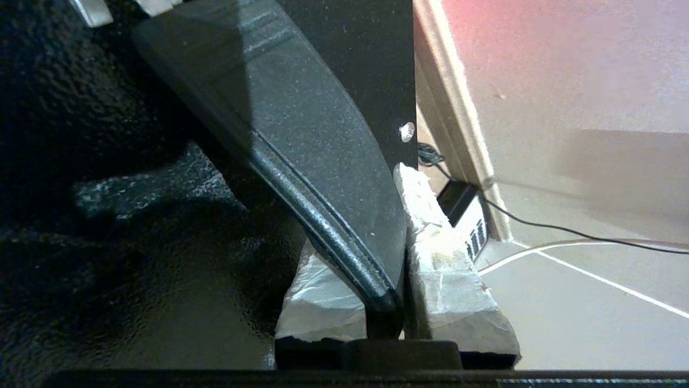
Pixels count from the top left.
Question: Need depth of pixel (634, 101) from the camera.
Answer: 28.3 centimeters

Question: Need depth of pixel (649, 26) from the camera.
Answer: 23.4 centimeters

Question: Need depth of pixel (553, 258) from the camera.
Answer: 61.5 centimeters

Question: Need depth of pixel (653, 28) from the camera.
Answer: 23.4 centimeters

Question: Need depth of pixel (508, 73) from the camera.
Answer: 34.3 centimeters

